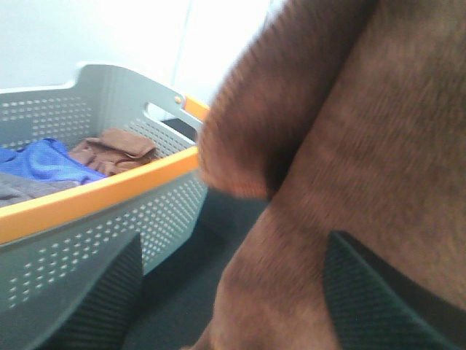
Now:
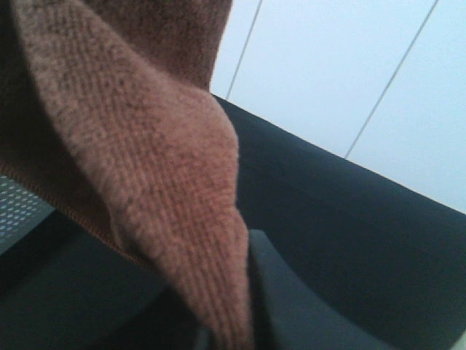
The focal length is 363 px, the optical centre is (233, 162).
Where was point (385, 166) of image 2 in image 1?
out of view
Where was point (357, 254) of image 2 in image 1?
out of view
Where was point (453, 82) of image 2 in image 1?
out of view
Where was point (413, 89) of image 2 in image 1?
out of view
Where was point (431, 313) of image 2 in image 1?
out of view
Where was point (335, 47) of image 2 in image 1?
out of view
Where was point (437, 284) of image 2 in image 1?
out of view
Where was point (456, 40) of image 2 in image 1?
out of view
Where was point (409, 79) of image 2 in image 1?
out of view
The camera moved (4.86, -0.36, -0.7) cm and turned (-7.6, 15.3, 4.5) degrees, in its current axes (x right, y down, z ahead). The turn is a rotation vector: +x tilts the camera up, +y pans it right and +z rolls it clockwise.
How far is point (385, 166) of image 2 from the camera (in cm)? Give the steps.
Match in image 1: out of view, so can't triangulate
Depth by eye: about 118.7 cm
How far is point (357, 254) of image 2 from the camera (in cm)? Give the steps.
Match in image 1: out of view, so can't triangulate
Depth by eye: about 67.0 cm
